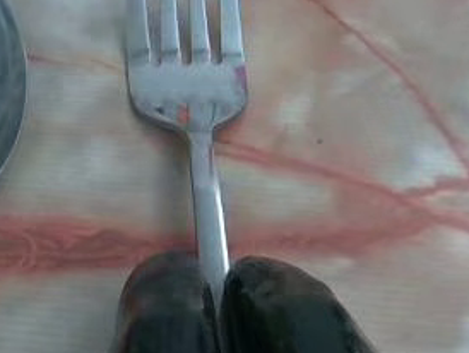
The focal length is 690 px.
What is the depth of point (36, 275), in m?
0.115
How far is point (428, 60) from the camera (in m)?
0.141
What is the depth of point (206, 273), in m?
0.115
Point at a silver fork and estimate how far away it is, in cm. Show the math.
Pixel: (189, 98)
Endpoints: (137, 111), (245, 100)
Span in pixels = √((245 - 137)² + (111 - 100)²) = 109 px
Physical span ≈ 2.1 cm
Distance from the camera = focal length × physical span / span in pixels = 690 × 2.1 / 109 = 13.3 cm
